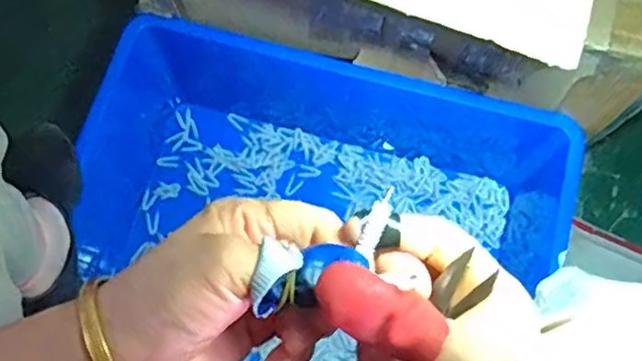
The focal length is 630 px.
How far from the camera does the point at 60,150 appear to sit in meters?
0.740

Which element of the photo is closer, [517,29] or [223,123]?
[517,29]

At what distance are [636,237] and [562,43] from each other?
2.260ft

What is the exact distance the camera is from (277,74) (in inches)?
40.01

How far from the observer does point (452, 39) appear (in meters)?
0.757

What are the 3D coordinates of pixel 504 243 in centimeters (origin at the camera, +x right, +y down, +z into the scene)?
(28.1, 9.6, 96.4)

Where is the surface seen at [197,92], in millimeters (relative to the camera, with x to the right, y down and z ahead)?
(-198, -141, 1010)

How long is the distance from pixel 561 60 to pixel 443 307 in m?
0.216

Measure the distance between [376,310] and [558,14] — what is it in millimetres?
277

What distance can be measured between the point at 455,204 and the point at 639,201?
0.969ft

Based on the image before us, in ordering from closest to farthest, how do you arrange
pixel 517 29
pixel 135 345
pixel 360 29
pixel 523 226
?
pixel 135 345 < pixel 517 29 < pixel 360 29 < pixel 523 226

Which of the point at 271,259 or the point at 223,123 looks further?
the point at 223,123

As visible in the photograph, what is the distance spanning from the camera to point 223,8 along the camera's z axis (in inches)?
30.53

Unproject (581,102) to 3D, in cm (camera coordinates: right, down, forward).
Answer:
(30.7, -9.2, 74.2)

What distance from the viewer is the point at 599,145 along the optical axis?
1034 mm

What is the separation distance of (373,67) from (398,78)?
3.7 cm

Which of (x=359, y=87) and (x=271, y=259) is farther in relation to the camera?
(x=359, y=87)

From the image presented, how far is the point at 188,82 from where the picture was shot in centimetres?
99.1

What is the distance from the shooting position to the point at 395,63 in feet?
2.663

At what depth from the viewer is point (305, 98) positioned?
103.4 centimetres

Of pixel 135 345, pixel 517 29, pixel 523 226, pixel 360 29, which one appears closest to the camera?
pixel 135 345

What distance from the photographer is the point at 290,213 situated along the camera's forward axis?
0.895ft

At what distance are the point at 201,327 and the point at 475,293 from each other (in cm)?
10.7
